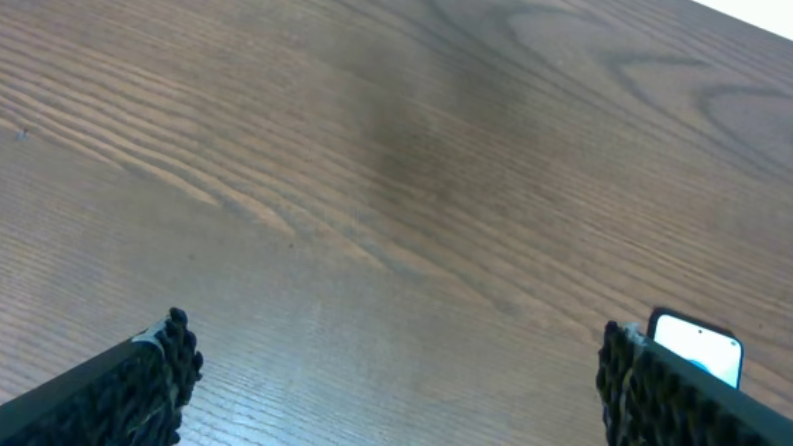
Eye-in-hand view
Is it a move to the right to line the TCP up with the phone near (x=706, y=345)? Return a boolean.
True

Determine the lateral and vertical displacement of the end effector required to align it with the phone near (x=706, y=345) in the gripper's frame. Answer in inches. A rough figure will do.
9 in to the right; 8 in down.

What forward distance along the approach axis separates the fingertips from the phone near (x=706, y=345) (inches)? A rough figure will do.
About 8 in.

